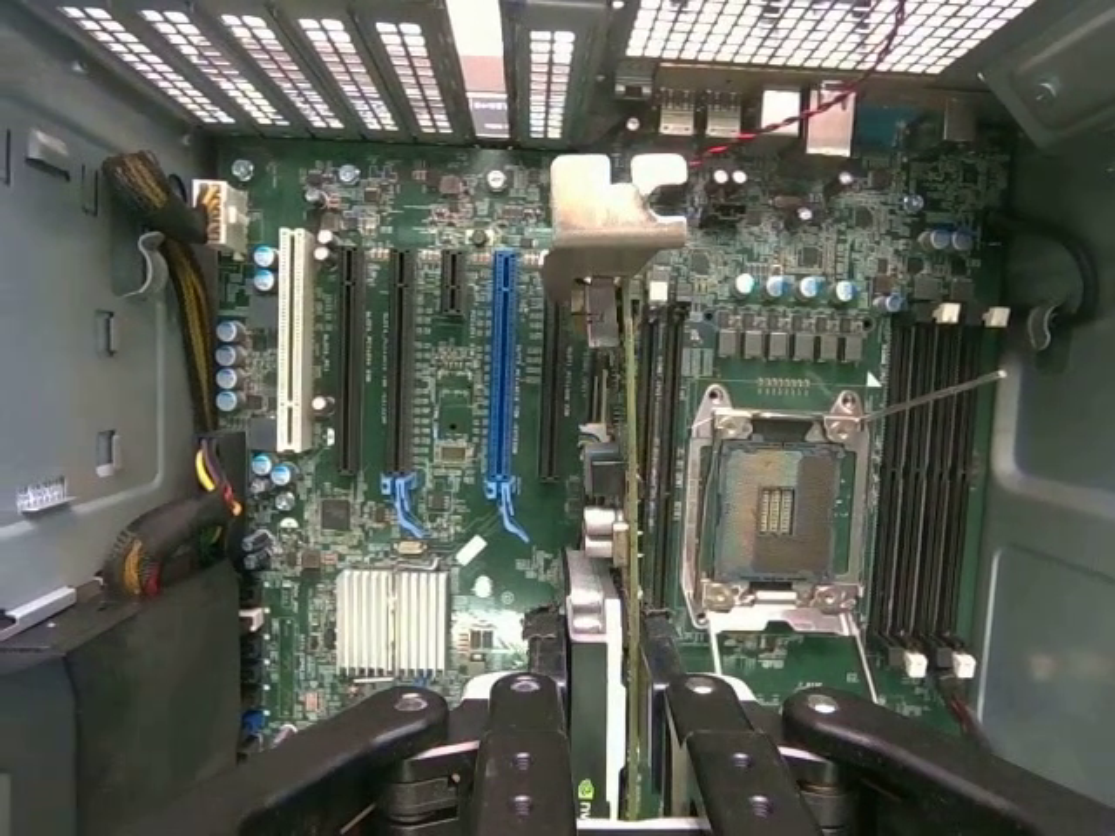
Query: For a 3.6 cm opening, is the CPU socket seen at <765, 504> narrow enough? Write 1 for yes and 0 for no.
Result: 0
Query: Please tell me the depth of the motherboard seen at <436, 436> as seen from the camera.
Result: 28.0 cm
